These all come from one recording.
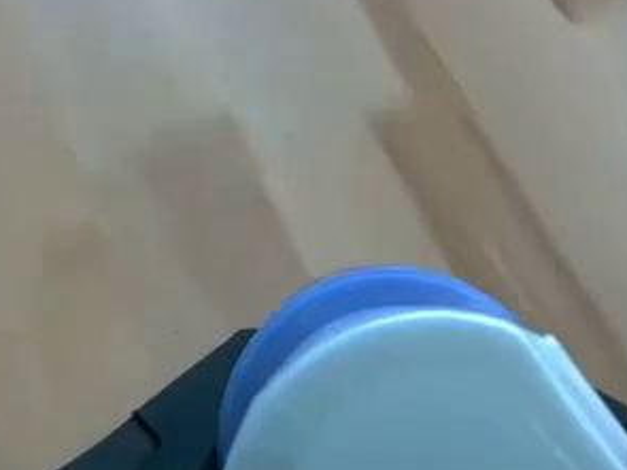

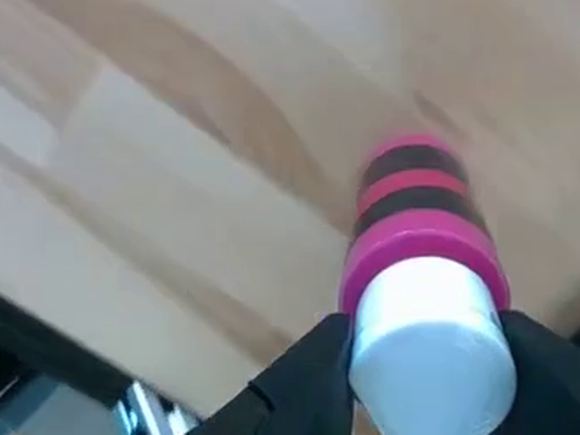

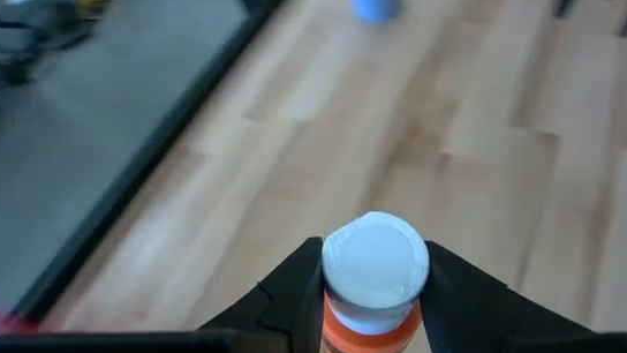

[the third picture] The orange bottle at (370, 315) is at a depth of 88mm.
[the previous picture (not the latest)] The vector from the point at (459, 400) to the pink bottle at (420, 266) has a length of 23mm.
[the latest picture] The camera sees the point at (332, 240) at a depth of 95mm.
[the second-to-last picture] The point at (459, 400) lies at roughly 86mm from the camera.
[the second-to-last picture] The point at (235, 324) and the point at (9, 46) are 110mm apart.
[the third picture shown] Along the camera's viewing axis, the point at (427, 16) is 423mm out.
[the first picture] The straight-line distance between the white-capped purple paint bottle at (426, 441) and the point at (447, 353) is 7mm.
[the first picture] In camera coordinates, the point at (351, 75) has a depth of 181mm.
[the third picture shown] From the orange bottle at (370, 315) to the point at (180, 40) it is 2332mm.
